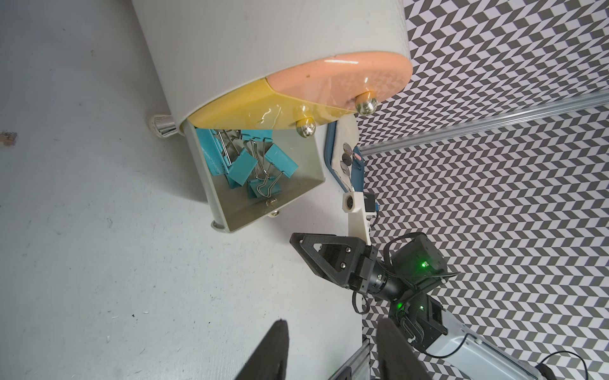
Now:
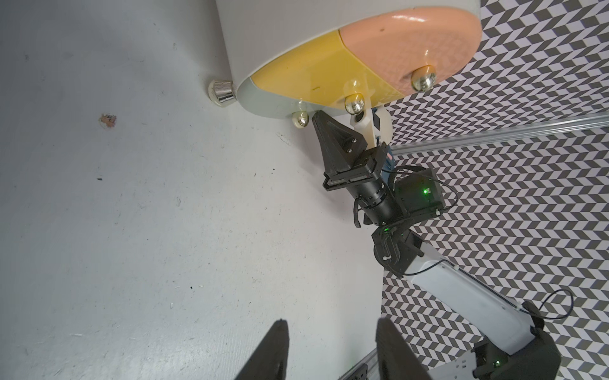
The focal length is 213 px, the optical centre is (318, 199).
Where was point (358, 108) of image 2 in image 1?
moved
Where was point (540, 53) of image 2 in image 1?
[483, 53]
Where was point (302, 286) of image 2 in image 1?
[271, 296]
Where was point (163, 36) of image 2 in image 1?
[79, 43]
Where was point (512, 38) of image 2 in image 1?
[457, 39]
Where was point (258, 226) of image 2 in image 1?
[214, 240]
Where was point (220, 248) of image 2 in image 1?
[168, 268]
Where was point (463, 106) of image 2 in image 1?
[422, 104]
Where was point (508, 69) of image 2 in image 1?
[458, 68]
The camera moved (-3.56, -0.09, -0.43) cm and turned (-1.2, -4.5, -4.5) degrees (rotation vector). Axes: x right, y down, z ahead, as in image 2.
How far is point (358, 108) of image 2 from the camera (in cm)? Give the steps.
Match in image 1: it moved, so can't triangulate
Estimated depth: about 22.4 cm
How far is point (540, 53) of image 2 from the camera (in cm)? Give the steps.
Match in image 1: (483, 53)
Lens distortion: small, but non-square pixels can throw off triangulation
Estimated depth: about 48.7 cm
